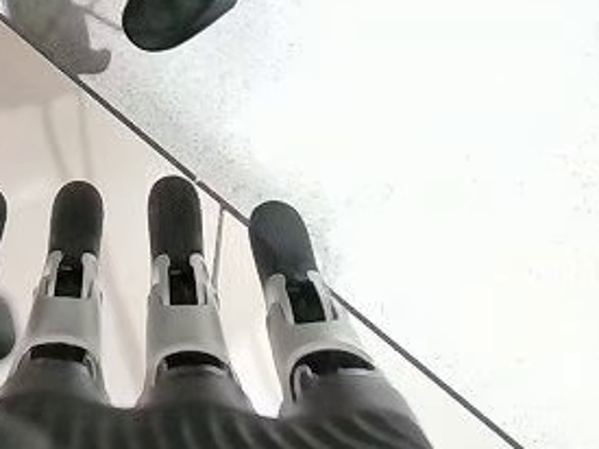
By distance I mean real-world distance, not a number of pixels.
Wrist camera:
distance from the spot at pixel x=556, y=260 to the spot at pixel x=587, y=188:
6.6 centimeters.
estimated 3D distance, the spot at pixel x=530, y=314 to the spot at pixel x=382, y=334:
12.1 centimeters.
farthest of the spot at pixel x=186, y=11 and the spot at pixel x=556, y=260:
The spot at pixel x=556, y=260.
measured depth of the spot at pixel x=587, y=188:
67.4 centimeters.
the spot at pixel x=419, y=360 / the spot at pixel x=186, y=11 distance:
37.6 centimeters.
